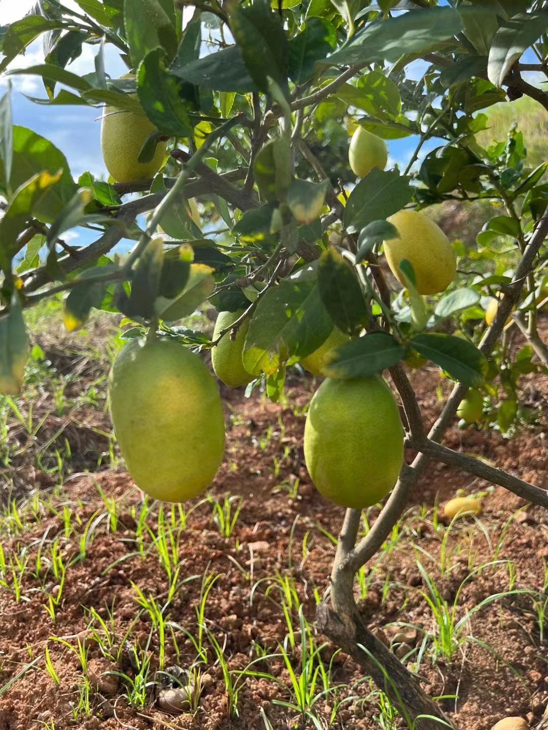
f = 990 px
| the green leaf at (399, 36) camera distance (inches) | 21.8 |
| the spot at (288, 299) distance from lens (inches) | 24.1 |
| distance camera to the green unripe lemon at (166, 418) (inches) | 21.9 |
| the spot at (143, 32) depth estimate (inches) | 23.5 |
| the spot at (299, 289) depth (from camera) (inches) | 24.1 |
| distance camera to the spot at (177, 417) (inches) | 22.0 |
